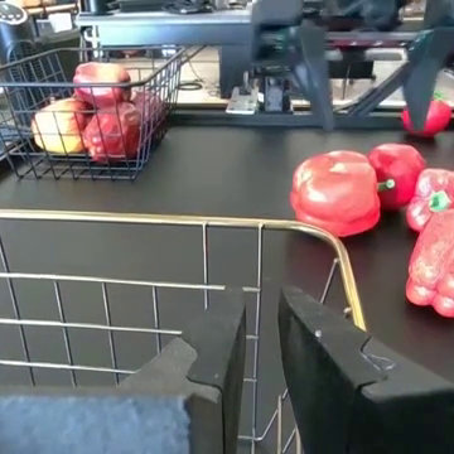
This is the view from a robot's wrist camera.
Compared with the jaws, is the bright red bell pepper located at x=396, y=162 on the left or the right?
right
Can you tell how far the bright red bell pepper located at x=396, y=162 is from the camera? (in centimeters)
38.7
